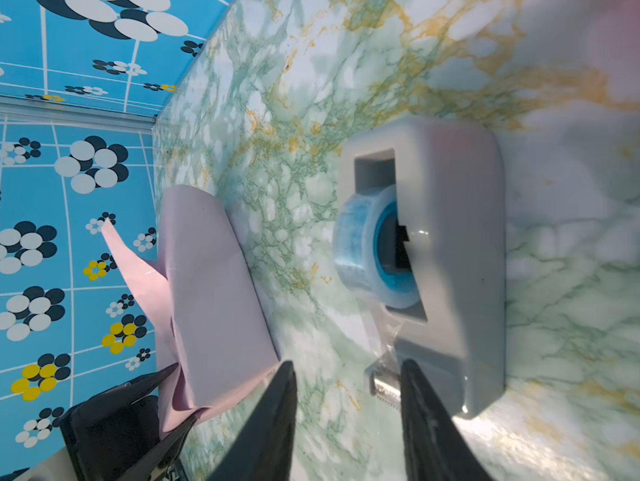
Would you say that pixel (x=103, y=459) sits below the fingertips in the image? Yes
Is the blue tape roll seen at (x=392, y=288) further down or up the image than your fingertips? Up
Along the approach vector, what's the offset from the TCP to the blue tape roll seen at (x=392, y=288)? 1.0 in
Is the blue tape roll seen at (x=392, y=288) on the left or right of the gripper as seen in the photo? Right
